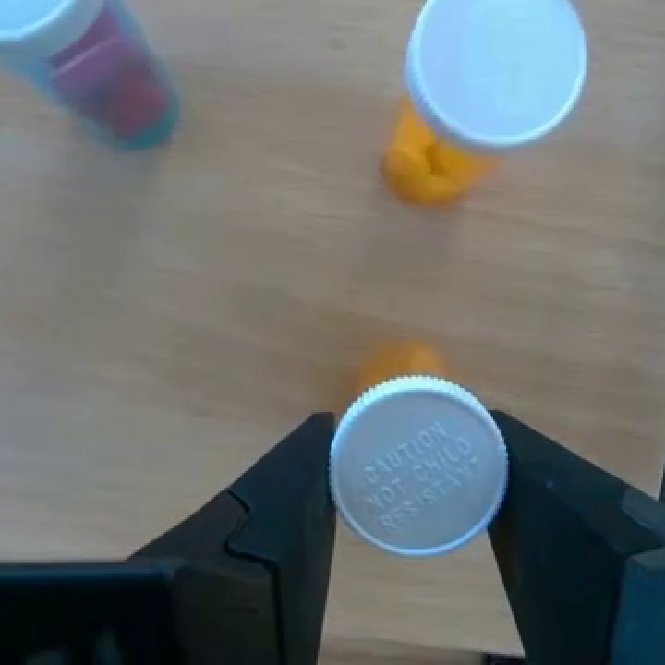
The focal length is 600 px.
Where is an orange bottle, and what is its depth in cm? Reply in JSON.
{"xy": [468, 100], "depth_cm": 8.6}
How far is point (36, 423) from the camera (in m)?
0.144
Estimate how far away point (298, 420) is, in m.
0.148
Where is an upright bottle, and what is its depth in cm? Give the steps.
Position in the image: (420, 468)
Edge pixels: (376, 546), (457, 384)
Size in the image = sqrt((457 - 376)^2 + (546 - 384)^2) = 181 px
Actual size: about 2.7 cm
Depth = focal length * actual size / size in the image = 600 * 2.7 / 181 = 9.0 cm
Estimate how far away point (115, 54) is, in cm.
10.2
